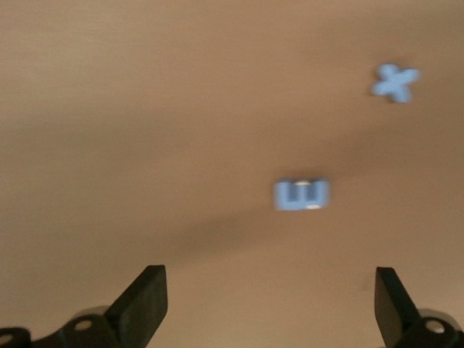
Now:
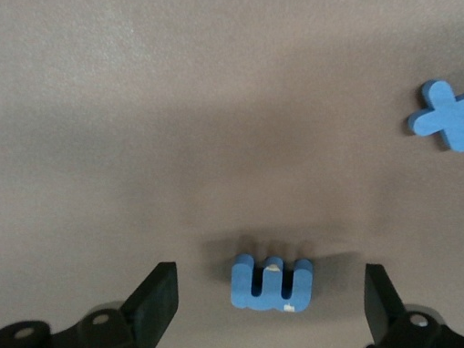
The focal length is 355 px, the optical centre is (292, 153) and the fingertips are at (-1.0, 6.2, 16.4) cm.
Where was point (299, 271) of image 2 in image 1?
[321, 182]
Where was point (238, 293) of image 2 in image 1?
[279, 202]
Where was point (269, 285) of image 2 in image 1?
[300, 193]
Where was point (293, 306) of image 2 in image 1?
[318, 204]
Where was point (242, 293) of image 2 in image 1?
[282, 201]
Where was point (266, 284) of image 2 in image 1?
[298, 193]
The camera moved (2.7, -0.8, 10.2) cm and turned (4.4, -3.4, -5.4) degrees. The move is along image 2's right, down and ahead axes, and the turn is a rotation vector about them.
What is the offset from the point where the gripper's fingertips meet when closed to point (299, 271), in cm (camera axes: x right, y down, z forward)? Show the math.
In image 1: (321, 182)
Lens distortion: small
Without the rotation = (321, 182) rotated by (-4.4, 3.4, 5.4) degrees = (338, 214)
Disparity in y = 214 - 271 = -57 px
Pixels from centre = 214 - 153 = 61 px
Depth = (focal length * move down - pixels from centre * move ahead) / disparity = (355 * (-0.8) - 61 * 10.2) / (-57) = (-284 - 622.2) / (-57) = -906.2 / (-57) = 15.9 cm
Right of the camera = (x - centre x) * depth / focal length = (299 - 292) * 15.9 / 355 = 0.3 cm
Down from the camera = (y - centre y) * depth / focal length = (271 - 153) * 15.9 / 355 = 5.3 cm
From the fingertips = (right, down, depth) - fingertips = (0.3, 5.3, 15.9) - (-1.0, 6.2, 16.4) = (1.3, -0.9, -0.5) cm
Would the fingertips close on that exact spot? yes
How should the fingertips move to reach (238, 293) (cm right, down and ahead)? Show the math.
In image 1: (279, 202)
Lens distortion: small
Without the rotation = (279, 202) rotated by (-4.4, 3.4, 5.4) degrees = (294, 230)
Disparity in y = 230 - 293 = -63 px
Pixels from centre = 230 - 153 = 77 px
Depth = (focal length * move down - pixels from centre * move ahead) / disparity = (355 * (-0.8) - 77 * 10.2) / (-63) = (-284 - 785.4) / (-63) = -1069.4 / (-63) = 17.0 cm
Right of the camera = (x - centre x) * depth / focal length = (238 - 292) * 17.0 / 355 = -2.6 cm
Down from the camera = (y - centre y) * depth / focal length = (293 - 153) * 17.0 / 355 = 6.7 cm
From the fingertips = (right, down, depth) - fingertips = (-2.6, 6.7, 17.0) - (-1.0, 6.2, 16.4) = (-1.6, 0.5, 0.6) cm
Would the fingertips close on that exact spot? maybe
